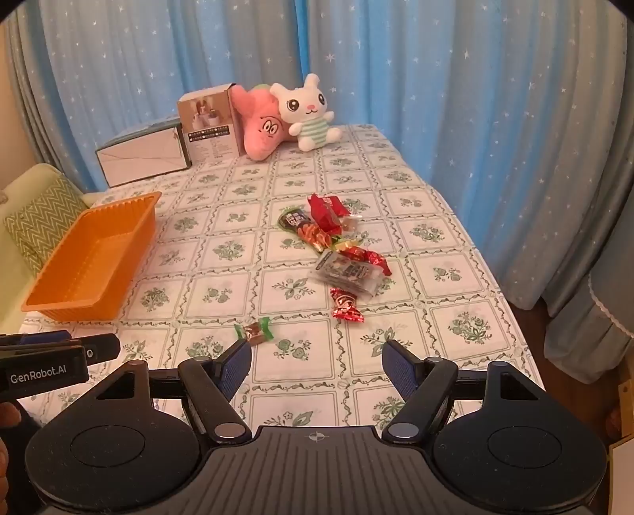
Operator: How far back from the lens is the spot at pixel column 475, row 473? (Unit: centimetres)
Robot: 4 cm.
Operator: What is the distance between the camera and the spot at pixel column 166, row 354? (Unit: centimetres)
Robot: 31 cm.
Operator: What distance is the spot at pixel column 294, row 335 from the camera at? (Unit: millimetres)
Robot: 324 mm.
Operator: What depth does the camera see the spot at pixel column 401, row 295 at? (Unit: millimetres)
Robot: 350 mm.
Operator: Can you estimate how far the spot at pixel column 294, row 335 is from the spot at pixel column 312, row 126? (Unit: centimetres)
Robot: 52 cm.
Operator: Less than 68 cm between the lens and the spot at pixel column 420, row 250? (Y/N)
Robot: Y.
